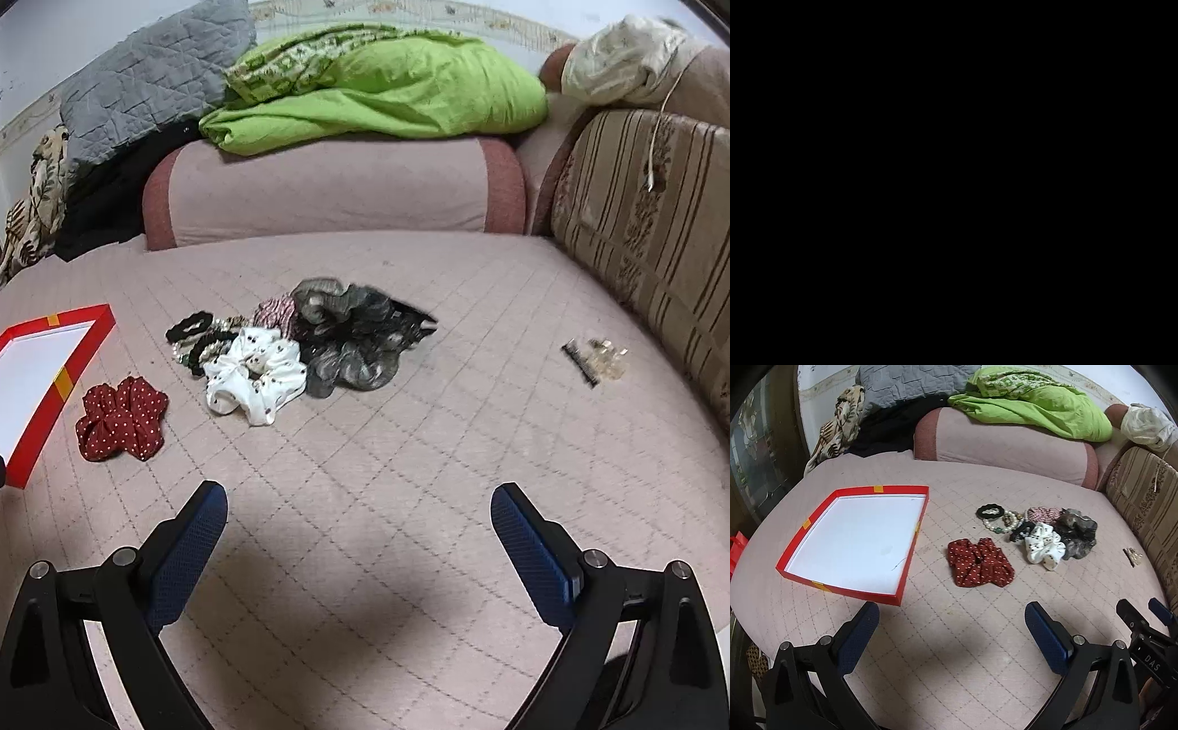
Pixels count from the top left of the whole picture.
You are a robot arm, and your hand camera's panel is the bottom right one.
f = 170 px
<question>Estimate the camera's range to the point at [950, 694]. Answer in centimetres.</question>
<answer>14.4 cm</answer>
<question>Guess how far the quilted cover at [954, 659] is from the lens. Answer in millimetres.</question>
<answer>171 mm</answer>
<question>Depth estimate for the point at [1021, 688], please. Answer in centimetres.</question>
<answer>14.5 cm</answer>
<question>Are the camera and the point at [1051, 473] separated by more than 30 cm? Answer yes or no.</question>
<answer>yes</answer>
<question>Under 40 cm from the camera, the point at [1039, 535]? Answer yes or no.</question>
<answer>yes</answer>
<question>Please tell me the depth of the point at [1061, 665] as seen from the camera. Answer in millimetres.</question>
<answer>55 mm</answer>
